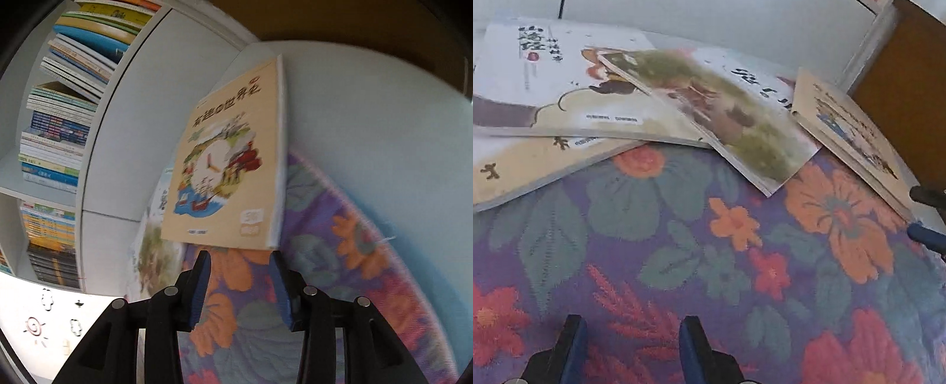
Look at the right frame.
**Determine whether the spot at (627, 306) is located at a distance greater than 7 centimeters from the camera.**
yes

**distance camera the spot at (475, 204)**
~11.3 centimeters

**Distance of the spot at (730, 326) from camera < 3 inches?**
no

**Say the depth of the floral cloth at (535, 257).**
~12.1 centimeters

